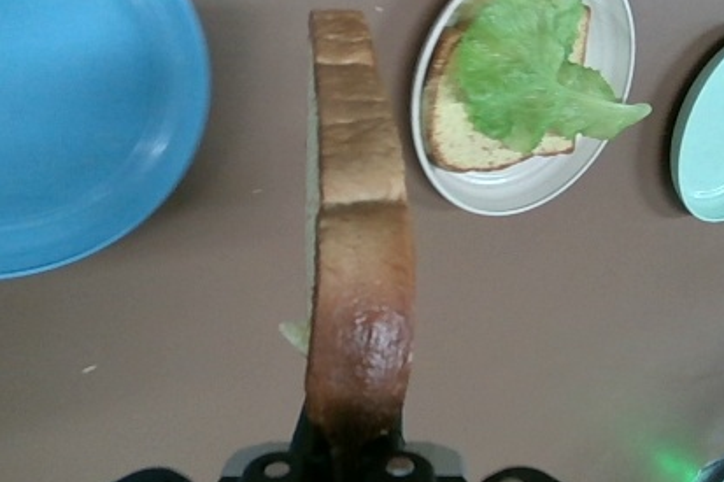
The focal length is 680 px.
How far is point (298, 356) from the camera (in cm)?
50.8
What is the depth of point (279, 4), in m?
0.404
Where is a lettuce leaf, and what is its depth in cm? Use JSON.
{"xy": [528, 63], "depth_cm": 45.8}
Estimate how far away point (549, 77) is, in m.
0.470
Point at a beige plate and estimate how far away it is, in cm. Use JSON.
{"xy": [617, 32], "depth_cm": 54.2}
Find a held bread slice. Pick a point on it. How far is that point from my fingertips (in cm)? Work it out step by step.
Where the fingertips would meet: pixel (354, 415), depth ≈ 16.4 cm
Held bread slice: pixel (358, 241), depth ≈ 12.4 cm
Forward = object depth − fingertip depth = 12.4 − 16.4 = -4.0 cm
Right of the fingertips ≈ 0.3 cm
Down from the fingertips ≈ -4.7 cm
Distance = √(forward² + right² + down²) = √((-4.0)² + 0.3² + (-4.7)²) = 6.2 cm
